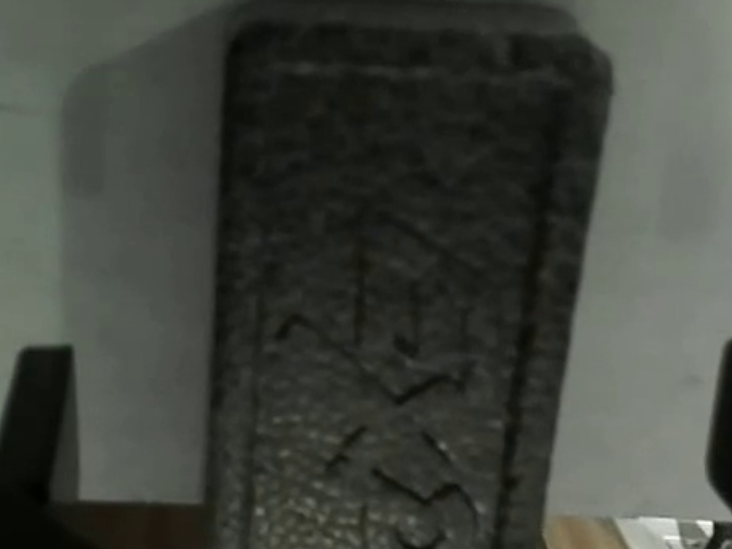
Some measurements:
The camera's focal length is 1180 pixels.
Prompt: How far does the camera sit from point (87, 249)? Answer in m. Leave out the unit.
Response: 0.19

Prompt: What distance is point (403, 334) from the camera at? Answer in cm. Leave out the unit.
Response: 16

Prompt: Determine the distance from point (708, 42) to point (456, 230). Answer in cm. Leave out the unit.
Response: 6

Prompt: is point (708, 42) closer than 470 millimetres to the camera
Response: yes

